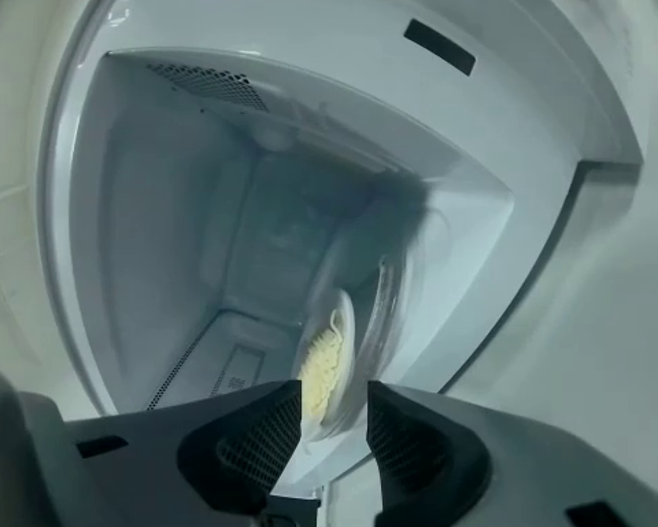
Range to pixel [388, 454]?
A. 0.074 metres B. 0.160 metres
A

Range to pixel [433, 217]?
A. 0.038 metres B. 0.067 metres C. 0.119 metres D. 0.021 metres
C

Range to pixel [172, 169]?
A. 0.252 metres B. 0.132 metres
B

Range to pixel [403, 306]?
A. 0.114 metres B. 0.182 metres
A

